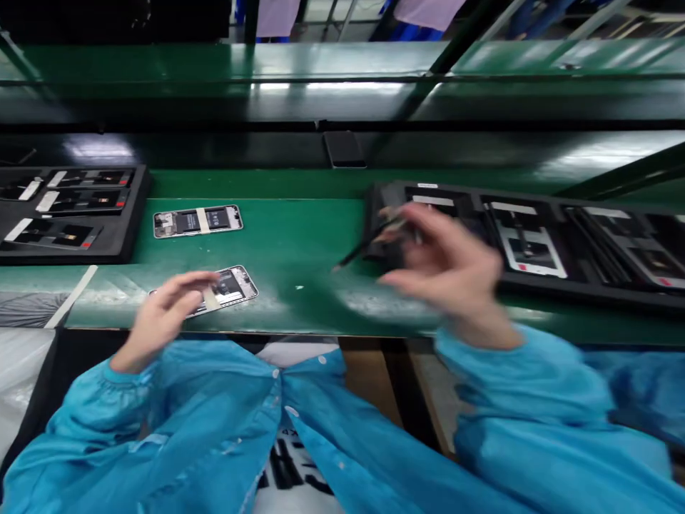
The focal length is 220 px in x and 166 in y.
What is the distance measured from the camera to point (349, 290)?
0.42 m

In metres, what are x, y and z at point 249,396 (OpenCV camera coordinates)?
(-0.123, 0.270, 0.309)

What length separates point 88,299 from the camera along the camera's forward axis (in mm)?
230

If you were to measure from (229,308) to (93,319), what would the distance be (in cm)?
22.7

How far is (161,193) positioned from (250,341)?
1.764 feet

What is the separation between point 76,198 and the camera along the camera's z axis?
246mm

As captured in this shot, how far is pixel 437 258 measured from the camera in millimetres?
271

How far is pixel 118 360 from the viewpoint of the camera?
17.2 cm

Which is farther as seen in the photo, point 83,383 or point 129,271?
point 129,271

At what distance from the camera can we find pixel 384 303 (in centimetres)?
43.9

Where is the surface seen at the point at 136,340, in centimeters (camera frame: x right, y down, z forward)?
(-20.5, 12.6, 17.7)

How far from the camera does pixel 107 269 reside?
26.1 centimetres

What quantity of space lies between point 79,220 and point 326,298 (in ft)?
1.61

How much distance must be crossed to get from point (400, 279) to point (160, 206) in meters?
0.42

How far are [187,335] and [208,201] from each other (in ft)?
1.46

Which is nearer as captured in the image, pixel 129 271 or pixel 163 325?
pixel 163 325

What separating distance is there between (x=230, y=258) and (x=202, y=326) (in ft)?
0.51

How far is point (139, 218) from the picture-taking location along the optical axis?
30.9 cm

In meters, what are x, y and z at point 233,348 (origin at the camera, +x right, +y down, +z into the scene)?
(-0.218, 0.272, 0.455)

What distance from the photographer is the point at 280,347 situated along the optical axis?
0.51 meters
